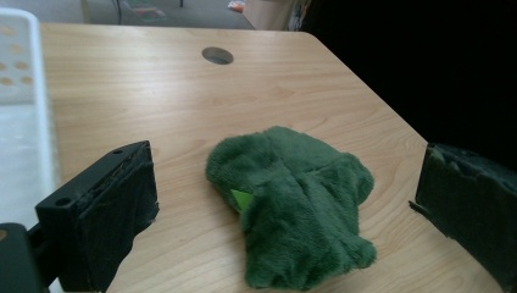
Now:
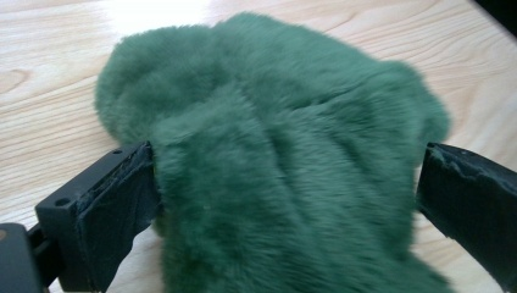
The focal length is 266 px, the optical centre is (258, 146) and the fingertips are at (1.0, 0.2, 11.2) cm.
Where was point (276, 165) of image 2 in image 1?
[303, 192]
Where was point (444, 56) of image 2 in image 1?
[379, 145]
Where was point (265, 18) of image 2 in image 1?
[286, 129]
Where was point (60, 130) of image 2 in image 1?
[178, 180]
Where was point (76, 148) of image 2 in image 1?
[187, 190]
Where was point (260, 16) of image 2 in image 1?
[284, 128]
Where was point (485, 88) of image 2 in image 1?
[404, 164]
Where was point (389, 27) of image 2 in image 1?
[347, 127]
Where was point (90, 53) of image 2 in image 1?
[186, 139]
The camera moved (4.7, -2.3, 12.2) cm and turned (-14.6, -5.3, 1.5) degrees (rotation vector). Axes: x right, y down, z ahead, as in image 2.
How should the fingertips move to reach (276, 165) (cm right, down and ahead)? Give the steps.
Same point in image 1: (303, 192)
Lens distortion: small
Without the rotation = (303, 192) rotated by (14.6, 5.3, -1.5) degrees = (329, 122)
Parallax in x = 329 - 276 = 53 px
Pixels from centre = 329 - 258 = 71 px
Depth = (focal length * move right - pixels from centre * move ahead) / parallax = (266 * 4.7 - 71 * 12.2) / 53 = (1250.2 - 866.2) / 53 = 384 / 53 = 7.2 cm
Right of the camera = (x - centre x) * depth / focal length = (276 - 258) * 7.2 / 266 = 0.5 cm
Down from the camera = (y - centre y) * depth / focal length = (165 - 146) * 7.2 / 266 = 0.5 cm
From the fingertips = (right, down, depth) - fingertips = (0.5, 0.5, 7.2) - (1.0, 0.2, 11.2) = (-0.5, 0.3, -4.0) cm
Would closing now pinch that exact spot? maybe
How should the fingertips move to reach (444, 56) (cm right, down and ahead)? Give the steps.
Same point in image 1: (379, 145)
Lens distortion: small, but the parallax is too slight for a reliable depth
Depth by eye ~ 22.2 cm
Right of the camera ~ 15.7 cm
Down from the camera ~ -7.6 cm
From the fingertips = (right, down, depth) - fingertips = (15.7, -7.6, 22.2) - (1.0, 0.2, 11.2) = (14.7, -7.8, 11.0) cm
Would closing now pinch that exact spot? no
